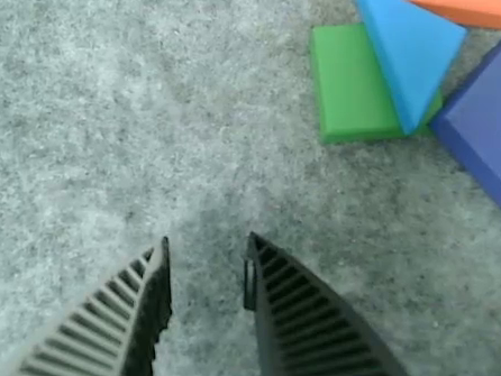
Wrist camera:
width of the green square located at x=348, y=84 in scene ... 19 mm
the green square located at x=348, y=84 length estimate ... 34 mm
